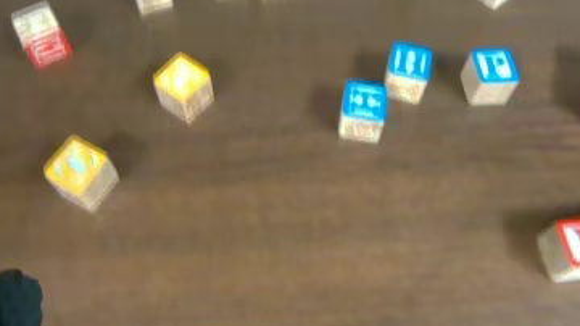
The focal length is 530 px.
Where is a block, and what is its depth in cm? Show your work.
Position in the image: (79, 168)
Edge pixels: (55, 153), (108, 193)
Apparent size = sqrt((108 - 55)**2 + (193 - 153)**2) = 66 px
Actual size ~ 4.3 cm
Depth = focal length * actual size / apparent size = 530 * 4.3 / 66 = 34.5 cm
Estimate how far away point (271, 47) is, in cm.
44.0
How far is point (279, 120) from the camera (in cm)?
40.2
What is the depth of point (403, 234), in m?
0.35
